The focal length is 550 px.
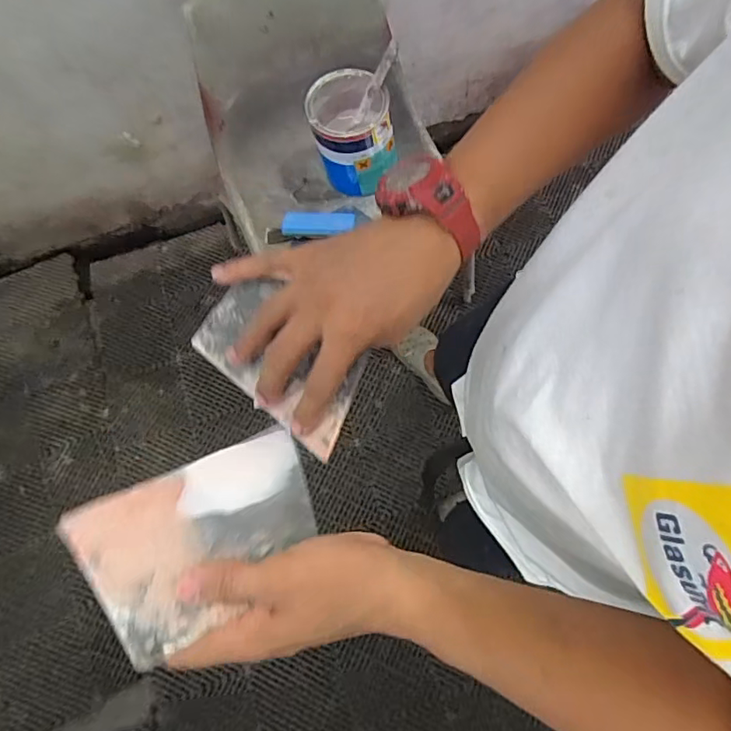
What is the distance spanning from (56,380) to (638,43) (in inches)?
65.20

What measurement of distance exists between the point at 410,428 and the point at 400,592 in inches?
46.04

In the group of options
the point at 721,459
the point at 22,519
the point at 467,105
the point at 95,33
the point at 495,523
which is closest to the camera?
the point at 721,459

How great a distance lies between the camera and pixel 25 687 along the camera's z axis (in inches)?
54.28

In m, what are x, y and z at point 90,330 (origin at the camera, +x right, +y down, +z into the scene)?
(-0.793, -0.111, 1.650)

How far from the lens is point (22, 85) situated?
3.947 ft

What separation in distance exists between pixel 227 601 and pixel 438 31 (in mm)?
1536

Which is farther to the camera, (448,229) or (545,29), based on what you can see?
(545,29)

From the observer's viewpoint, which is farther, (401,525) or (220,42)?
(401,525)

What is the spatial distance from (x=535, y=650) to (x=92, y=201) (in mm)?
1670

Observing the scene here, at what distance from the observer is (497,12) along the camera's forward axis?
4.658 ft

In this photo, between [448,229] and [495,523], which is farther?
[495,523]

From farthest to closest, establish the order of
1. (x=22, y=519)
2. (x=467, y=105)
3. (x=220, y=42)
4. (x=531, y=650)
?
(x=467, y=105)
(x=22, y=519)
(x=220, y=42)
(x=531, y=650)

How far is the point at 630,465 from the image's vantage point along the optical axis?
0.291 metres

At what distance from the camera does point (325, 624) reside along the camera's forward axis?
33.3 cm

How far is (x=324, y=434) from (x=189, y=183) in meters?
1.527

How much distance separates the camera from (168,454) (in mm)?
1534

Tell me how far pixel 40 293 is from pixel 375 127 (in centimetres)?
116.5

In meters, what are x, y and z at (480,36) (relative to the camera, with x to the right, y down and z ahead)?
(0.338, -0.961, 1.488)

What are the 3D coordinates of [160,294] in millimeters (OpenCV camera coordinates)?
(-584, -212, 1607)

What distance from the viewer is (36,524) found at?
4.849ft

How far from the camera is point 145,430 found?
60.16 inches

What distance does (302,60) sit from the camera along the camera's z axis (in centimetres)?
107.0
